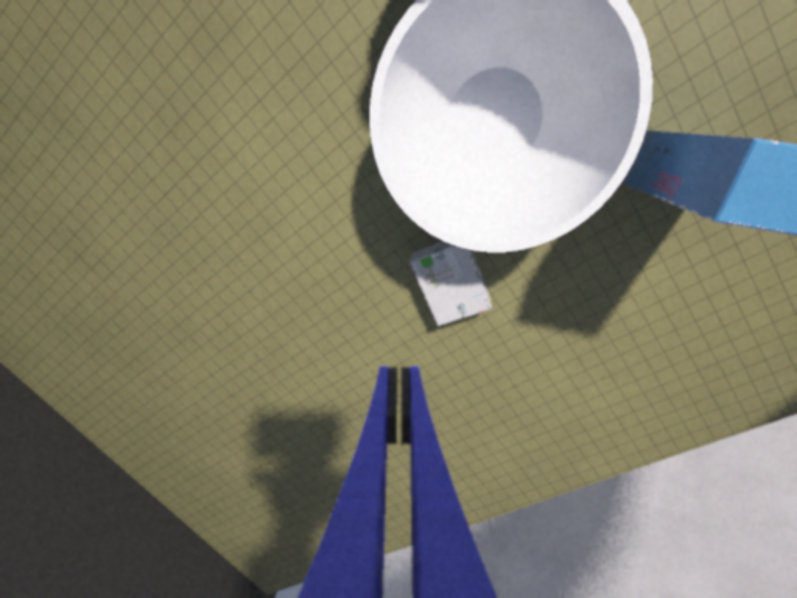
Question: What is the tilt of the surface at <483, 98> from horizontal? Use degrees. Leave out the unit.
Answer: 0

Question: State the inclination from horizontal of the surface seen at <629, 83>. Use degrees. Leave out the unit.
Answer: 83

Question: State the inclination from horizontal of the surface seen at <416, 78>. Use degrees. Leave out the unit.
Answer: 62

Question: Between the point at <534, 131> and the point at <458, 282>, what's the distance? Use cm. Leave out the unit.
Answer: 10.6

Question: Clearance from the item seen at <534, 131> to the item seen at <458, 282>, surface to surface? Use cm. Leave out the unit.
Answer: 2.2

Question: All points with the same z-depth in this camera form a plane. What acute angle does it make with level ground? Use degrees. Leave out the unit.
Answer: 26

